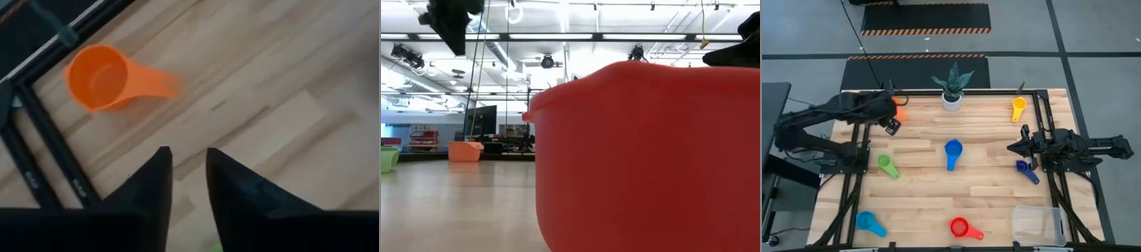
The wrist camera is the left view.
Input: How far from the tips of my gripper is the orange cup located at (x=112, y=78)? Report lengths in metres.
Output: Approx. 0.291 meters
